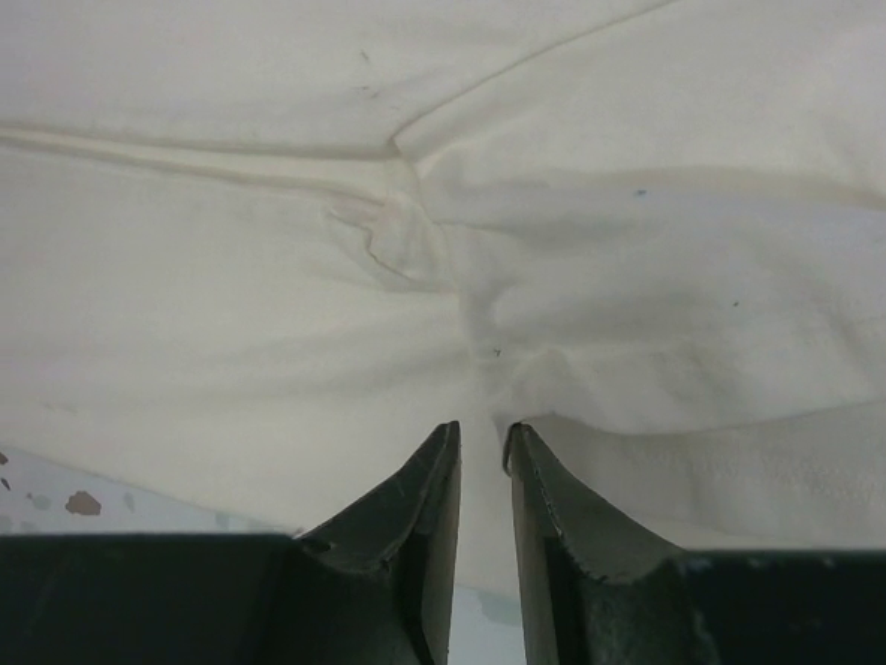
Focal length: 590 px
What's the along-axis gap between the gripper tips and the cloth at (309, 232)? ~6.6 cm
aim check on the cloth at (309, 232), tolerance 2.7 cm no
